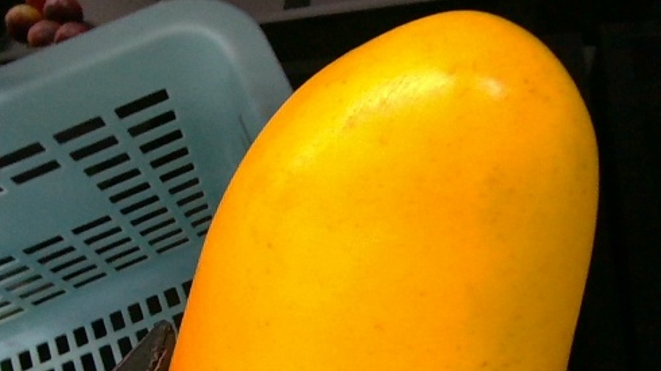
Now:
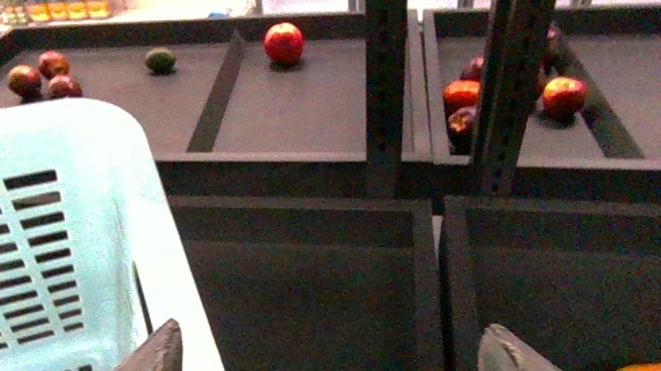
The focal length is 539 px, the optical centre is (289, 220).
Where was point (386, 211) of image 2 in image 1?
hidden
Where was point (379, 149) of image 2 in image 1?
out of view
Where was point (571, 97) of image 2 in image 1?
out of view
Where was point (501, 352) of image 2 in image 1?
on the gripper
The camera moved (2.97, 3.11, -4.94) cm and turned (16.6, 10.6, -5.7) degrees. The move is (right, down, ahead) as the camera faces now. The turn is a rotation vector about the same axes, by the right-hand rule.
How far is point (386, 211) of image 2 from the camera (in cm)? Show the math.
Same point in image 1: hidden, so can't triangulate
Estimated depth ≈ 74.3 cm
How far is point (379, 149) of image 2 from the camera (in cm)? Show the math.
Same point in image 1: out of view, so can't triangulate
Estimated depth ≈ 74.9 cm
